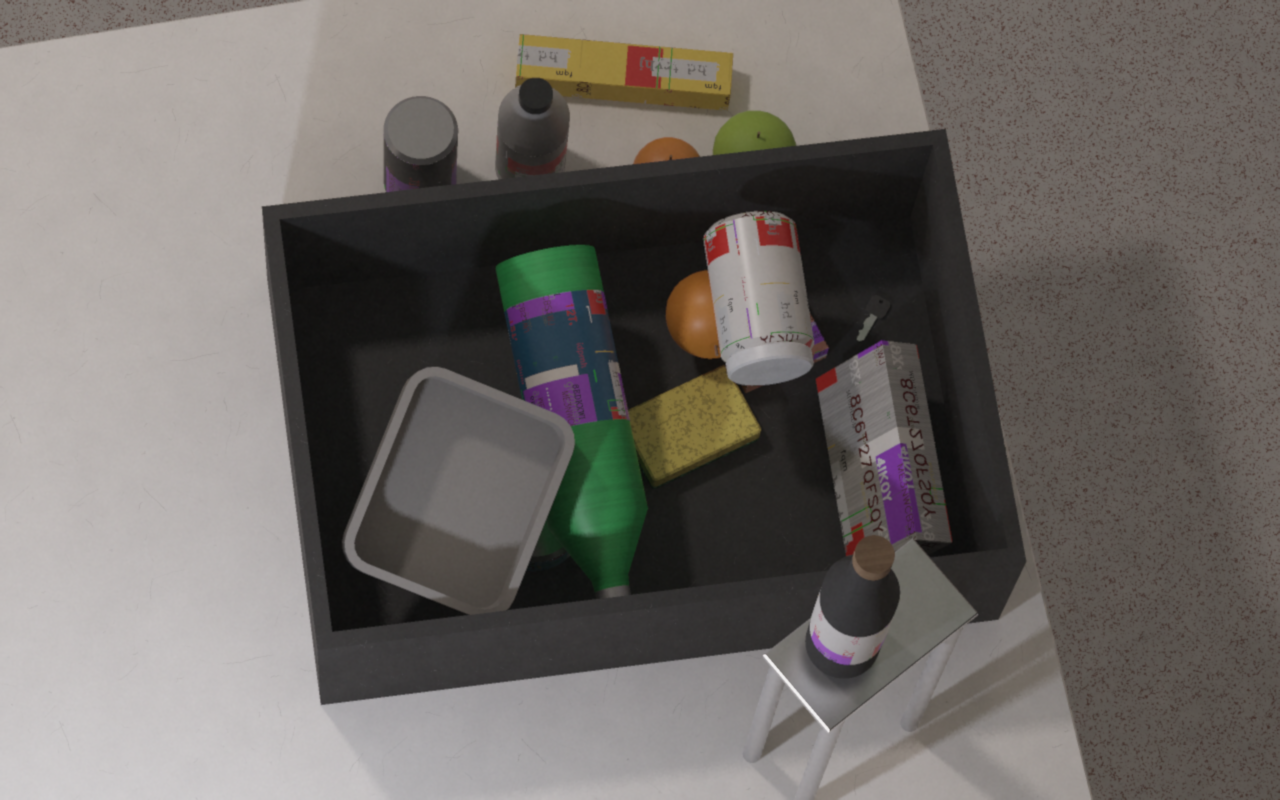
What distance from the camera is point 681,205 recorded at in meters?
3.65

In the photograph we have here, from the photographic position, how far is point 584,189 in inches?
140.92

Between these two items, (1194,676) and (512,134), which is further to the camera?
(1194,676)

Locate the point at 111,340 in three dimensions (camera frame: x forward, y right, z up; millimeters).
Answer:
(3675, -471, 53)

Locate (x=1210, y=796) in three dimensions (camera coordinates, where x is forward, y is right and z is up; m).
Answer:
(4.255, 0.588, -0.409)

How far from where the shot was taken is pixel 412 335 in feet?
12.11

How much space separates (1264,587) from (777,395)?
86.0 centimetres

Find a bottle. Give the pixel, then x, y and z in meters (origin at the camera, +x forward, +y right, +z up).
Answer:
[532, 131], at (3.626, -0.095, 0.236)

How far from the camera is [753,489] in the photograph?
3660 millimetres

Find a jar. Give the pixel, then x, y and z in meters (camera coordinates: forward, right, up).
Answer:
(759,298), at (3.534, 0.102, 0.087)

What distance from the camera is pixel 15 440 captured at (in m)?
3.64

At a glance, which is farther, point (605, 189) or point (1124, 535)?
point (1124, 535)

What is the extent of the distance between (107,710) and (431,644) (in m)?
0.31

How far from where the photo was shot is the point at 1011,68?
14.837ft

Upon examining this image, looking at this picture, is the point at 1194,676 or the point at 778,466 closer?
the point at 778,466

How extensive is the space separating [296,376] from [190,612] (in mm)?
250

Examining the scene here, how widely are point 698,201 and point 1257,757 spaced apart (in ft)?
3.34

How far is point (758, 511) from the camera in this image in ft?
11.98

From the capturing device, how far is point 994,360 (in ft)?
14.45
